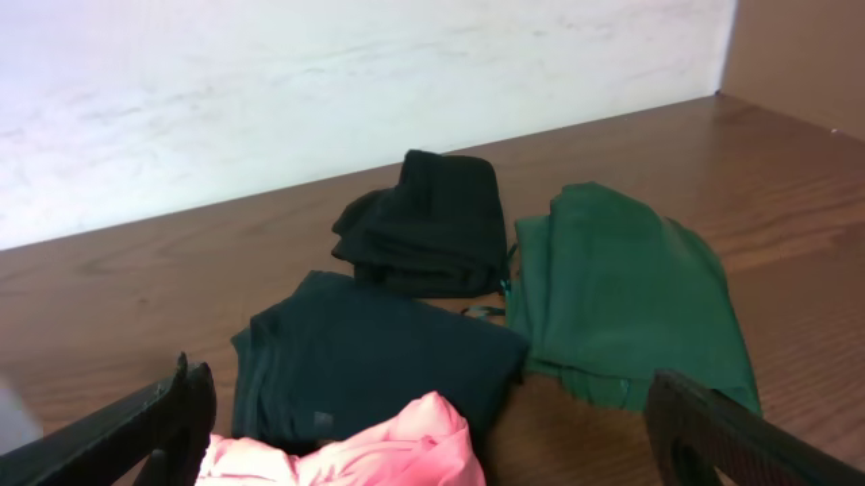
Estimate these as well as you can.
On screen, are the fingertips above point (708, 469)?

yes

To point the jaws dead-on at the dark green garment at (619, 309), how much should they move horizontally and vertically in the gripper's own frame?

right: 4.5 inches, down: 3.0 inches

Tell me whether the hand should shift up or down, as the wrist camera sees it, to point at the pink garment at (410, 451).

down

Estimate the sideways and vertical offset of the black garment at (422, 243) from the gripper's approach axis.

left: 0.3 inches, down: 2.9 inches

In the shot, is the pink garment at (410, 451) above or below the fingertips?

below

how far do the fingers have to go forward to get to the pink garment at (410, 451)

2.9 inches

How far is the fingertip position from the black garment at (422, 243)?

9.8 inches

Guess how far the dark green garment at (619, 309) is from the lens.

10.3 inches

